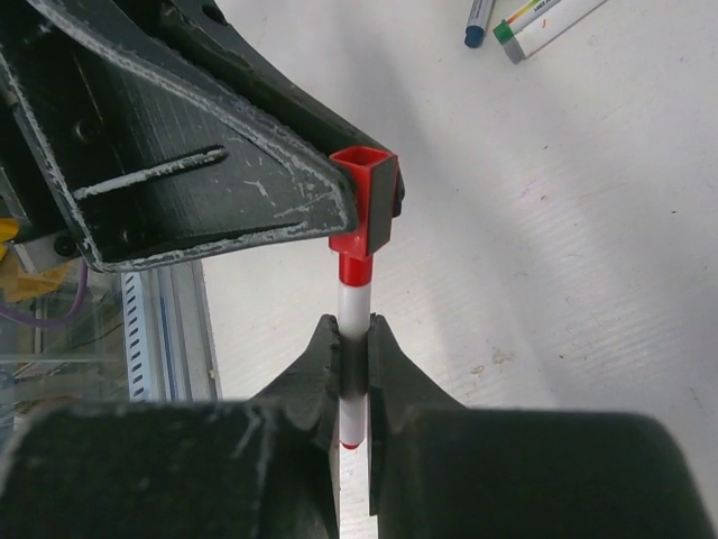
Operator: Pixel (637, 253) is it farther from camera than pixel (265, 70)? Return a boolean.
Robot: true
Operator: Range to pixel (542, 241) (meters)?
Robot: 0.212m
Operator: Between pixel (130, 30) and pixel (489, 321), how far is it (meters)?
Robot: 0.186m
